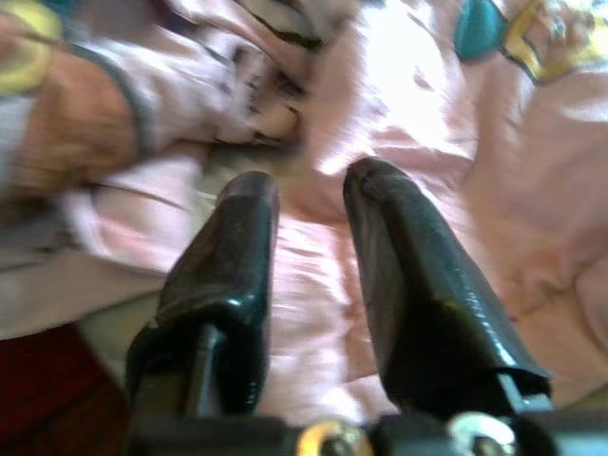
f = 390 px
| depth to pixel (235, 56) | 9.7 inches. |
| deeper object, pixel (317, 61) vs pixel (564, 44) | Pixel (564, 44). |
| extra camera distance pixel (279, 78) compared to pixel (84, 184) | 2.5 inches. |
| camera depth of pixel (140, 62) | 8.3 inches. |
| distance camera to pixel (396, 219) | 2.7 inches. |
